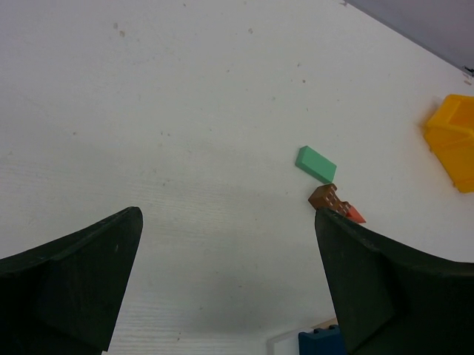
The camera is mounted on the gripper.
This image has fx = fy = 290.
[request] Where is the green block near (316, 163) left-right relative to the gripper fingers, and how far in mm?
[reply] right: 115 millimetres
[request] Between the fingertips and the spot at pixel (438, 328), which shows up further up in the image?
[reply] the fingertips
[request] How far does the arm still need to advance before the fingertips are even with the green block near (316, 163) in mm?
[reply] approx. 207 millimetres
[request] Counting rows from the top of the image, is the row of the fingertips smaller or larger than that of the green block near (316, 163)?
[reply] larger
